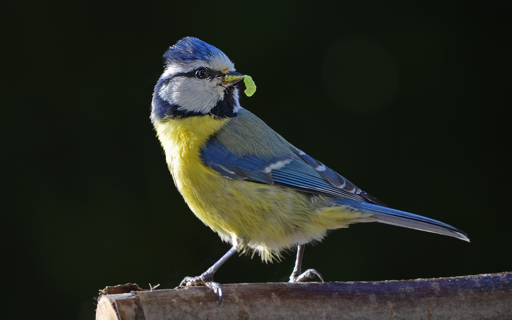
Let me know whether the bird exceeds 12cm in width. (yes/no)
=> no
longest dimension the bird
Measure in cm. Tell me briefly.
=> I'd say 11.0cm.
I want to know how far the bird is from the camera. Measure in cm. Tell me briefly.
=> Estimated at 21.1cm.
